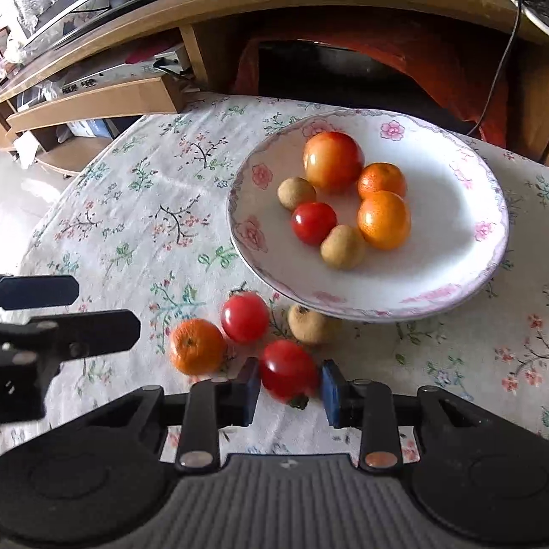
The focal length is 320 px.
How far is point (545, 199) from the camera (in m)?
0.190
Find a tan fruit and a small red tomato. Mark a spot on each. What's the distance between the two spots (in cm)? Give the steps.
Tan fruit: pixel (343, 250), depth ≈ 17.6 cm
Small red tomato: pixel (312, 220), depth ≈ 18.6 cm
Difference in the image plane ≈ 2.6 cm
Depth difference = 18.6 - 17.6 = 1.0 cm
Straight-line distance = √(difference in the image plane² + depth difference²) = √(2.6² + 1.0²) = 2.8 cm
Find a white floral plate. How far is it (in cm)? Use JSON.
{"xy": [453, 250], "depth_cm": 18.0}
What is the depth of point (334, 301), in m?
0.165
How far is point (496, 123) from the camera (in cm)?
29.3
